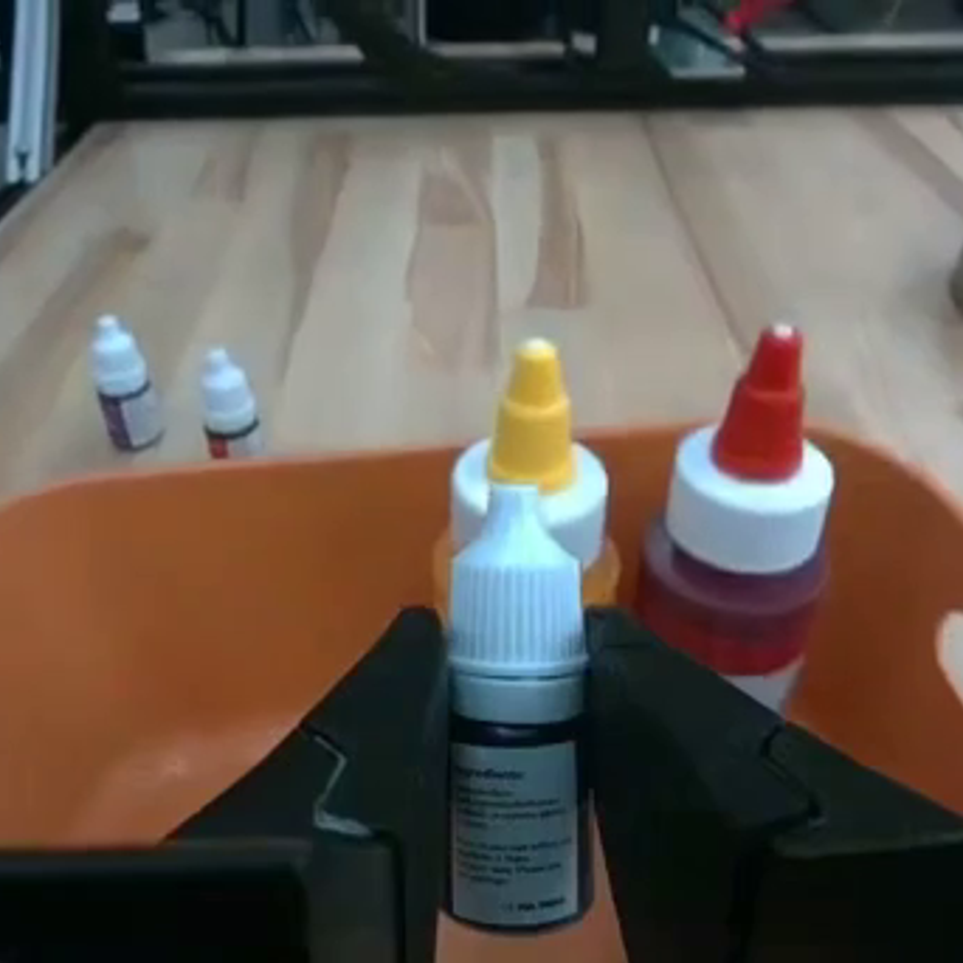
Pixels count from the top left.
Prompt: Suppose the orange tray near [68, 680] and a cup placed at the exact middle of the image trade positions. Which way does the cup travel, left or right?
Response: Left

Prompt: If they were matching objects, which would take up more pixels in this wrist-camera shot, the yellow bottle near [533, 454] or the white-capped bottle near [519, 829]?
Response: The white-capped bottle

